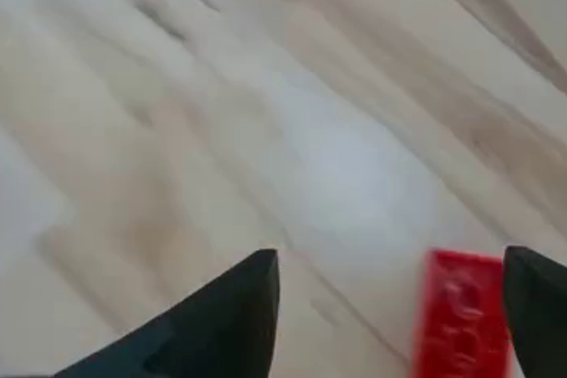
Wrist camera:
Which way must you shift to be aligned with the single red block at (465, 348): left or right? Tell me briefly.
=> Should be right.
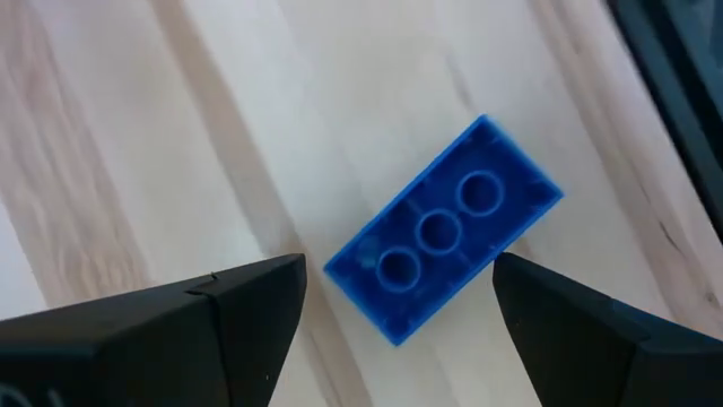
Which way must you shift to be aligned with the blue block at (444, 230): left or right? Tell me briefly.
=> Should be right.
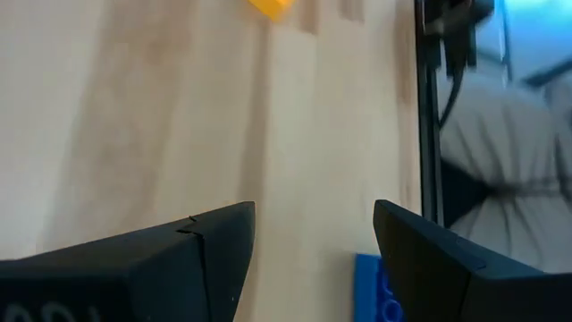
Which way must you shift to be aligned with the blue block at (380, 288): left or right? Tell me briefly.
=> Should be right.
